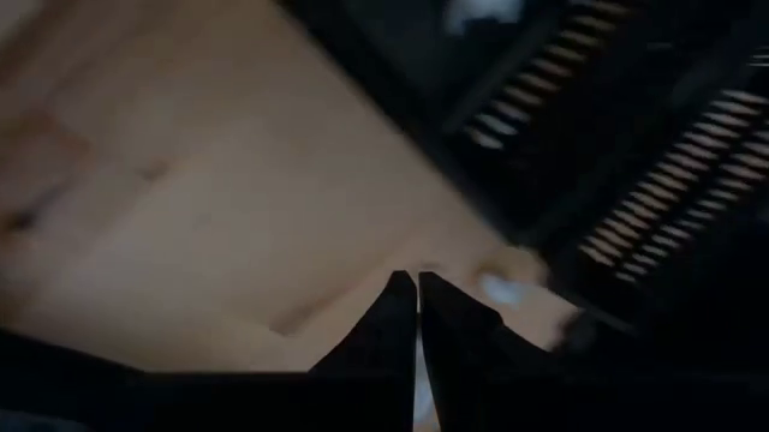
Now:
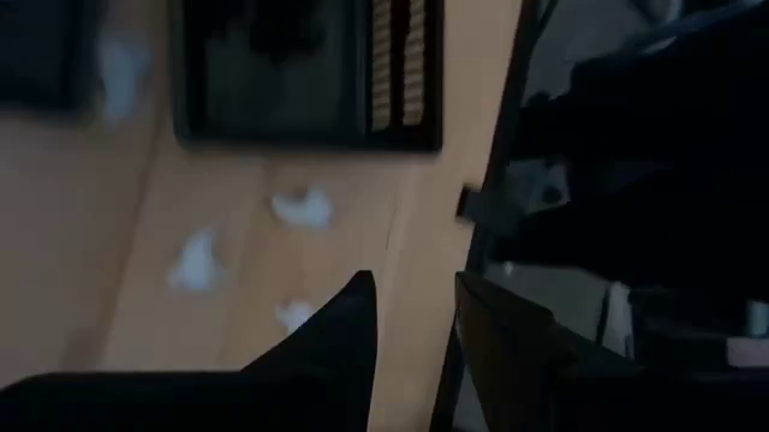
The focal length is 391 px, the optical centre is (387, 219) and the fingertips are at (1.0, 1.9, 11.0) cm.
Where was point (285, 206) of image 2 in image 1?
[494, 282]
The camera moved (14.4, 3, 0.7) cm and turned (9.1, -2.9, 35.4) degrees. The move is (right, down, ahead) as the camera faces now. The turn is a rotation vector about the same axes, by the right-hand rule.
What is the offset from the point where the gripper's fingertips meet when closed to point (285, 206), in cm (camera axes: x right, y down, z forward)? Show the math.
Same point in image 1: (494, 282)
Lens distortion: small
Corrected for the turn = (494, 282) rotated by (-9.1, 2.9, -35.4) degrees = (554, 261)
Shift in x = 554 - 285 = 269 px
Pixels from centre = 554 - 387 = 167 px
Depth = (focal length * move right - pixels from centre * move ahead) / shift = (391 * 14.4 - 167 * 0.7) / 269 = (5630.4 - 116.9) / 269 = 5513.5 / 269 = 20.5 cm
Right of the camera = (x - centre x) * depth / focal length = (285 - 387) * 20.5 / 391 = -5.3 cm
Down from the camera = (y - centre y) * depth / focal length = (206 - 219) * 20.5 / 391 = -0.7 cm
Offset = (right, down, depth) - fingertips = (-5.3, -0.7, 20.5) - (1.0, 1.9, 11.0) = (-6.3, -2.6, 9.5) cm
Between the fingers? no
